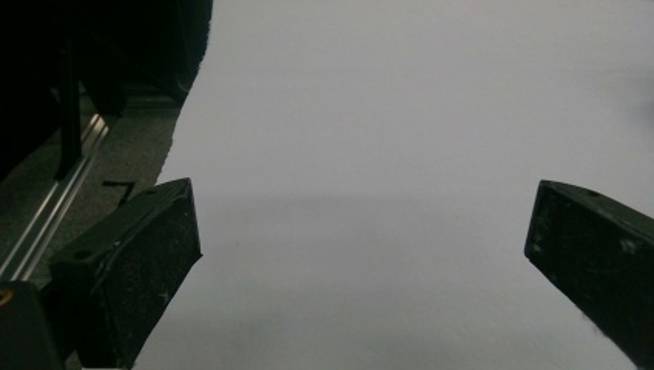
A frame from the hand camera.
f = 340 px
What's the distance from my viewpoint to pixel (x=259, y=162)?
Options: 4.4 cm | 19.0 cm | 2.1 cm | 9.2 cm
Answer:
19.0 cm
What's the distance from my viewpoint to pixel (x=301, y=141)?
Options: 5.6 cm | 8.6 cm | 20.3 cm | 13.2 cm
Answer:
20.3 cm
What's the distance from my viewpoint to pixel (x=71, y=73)?
Options: 95.0 cm | 64.5 cm
Answer:
95.0 cm
What's the distance from my viewpoint to pixel (x=179, y=156)?
Options: 19.2 cm | 123.6 cm | 66.4 cm | 35.7 cm
Answer:
19.2 cm
What's the distance from my viewpoint to pixel (x=469, y=355)?
Options: 12.6 cm | 19.0 cm
Answer:
12.6 cm
What's the distance from my viewpoint to pixel (x=219, y=165)?
Options: 2.5 cm | 18.8 cm | 4.9 cm | 9.6 cm
Answer:
18.8 cm
